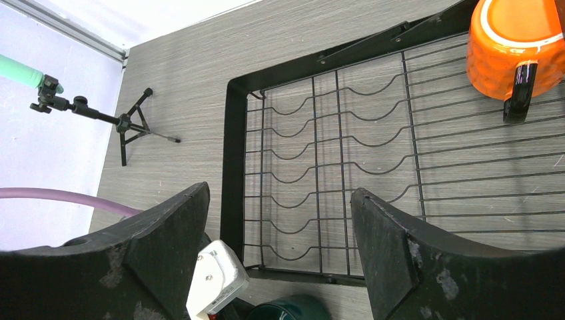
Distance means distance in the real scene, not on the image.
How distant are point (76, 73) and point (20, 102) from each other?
149mm

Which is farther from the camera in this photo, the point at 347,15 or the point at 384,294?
the point at 347,15

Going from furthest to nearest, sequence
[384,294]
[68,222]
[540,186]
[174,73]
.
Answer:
[68,222]
[174,73]
[540,186]
[384,294]

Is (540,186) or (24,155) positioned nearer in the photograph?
(540,186)

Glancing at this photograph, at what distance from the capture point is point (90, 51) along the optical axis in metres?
0.788

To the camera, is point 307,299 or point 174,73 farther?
point 174,73

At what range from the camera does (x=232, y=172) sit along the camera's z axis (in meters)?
0.431

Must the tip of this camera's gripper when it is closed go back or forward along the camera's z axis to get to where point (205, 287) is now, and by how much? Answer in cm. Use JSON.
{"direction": "forward", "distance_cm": 6.5}

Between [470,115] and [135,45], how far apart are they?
32.11 inches

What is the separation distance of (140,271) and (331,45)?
443mm

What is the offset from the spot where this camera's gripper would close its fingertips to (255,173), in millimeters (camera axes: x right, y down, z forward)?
(-41, 3, 294)

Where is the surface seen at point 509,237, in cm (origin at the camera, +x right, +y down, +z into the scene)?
(22.3, 7.6, 28.2)

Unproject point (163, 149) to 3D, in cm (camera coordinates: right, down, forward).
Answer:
(-25.8, -2.5, 61.4)

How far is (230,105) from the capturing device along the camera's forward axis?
447mm

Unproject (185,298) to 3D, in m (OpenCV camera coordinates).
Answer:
(-0.041, 0.057, 0.119)

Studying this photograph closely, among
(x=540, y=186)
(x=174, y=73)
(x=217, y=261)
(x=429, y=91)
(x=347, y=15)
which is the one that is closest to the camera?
(x=217, y=261)

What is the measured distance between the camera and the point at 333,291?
0.369 m

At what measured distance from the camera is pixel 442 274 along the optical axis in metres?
0.065

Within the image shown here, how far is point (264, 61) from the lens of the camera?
518 millimetres

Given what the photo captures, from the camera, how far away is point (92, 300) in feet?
0.205

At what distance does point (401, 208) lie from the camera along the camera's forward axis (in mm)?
346

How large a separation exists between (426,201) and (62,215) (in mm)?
834

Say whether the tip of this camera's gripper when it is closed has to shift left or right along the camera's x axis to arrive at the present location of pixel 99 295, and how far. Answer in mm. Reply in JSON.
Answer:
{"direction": "left", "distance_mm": 39}

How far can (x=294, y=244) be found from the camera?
41.1 cm

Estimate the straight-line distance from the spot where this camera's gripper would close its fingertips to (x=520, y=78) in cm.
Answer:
23.1

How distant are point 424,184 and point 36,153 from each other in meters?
0.833

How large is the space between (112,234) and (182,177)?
1.644ft
